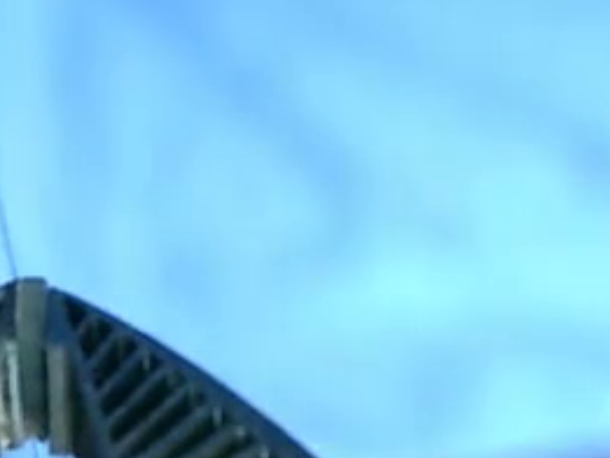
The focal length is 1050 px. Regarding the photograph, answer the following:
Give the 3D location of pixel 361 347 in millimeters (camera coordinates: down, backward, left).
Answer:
(26, -242, -12)

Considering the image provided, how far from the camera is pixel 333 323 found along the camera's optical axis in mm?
239

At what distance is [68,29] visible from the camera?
205 mm

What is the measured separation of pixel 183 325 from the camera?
0.746 ft

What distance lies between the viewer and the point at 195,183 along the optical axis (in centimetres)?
22.2

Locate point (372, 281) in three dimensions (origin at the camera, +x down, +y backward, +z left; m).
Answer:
(0.012, -0.240, -0.015)

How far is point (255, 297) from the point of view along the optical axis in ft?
0.762

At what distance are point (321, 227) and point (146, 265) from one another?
0.040 meters

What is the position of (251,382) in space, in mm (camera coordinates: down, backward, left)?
(34, -236, 12)

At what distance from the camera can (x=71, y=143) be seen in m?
0.210

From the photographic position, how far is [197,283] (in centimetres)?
22.7

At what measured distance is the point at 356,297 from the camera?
0.786 ft

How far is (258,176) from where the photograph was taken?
22.6cm
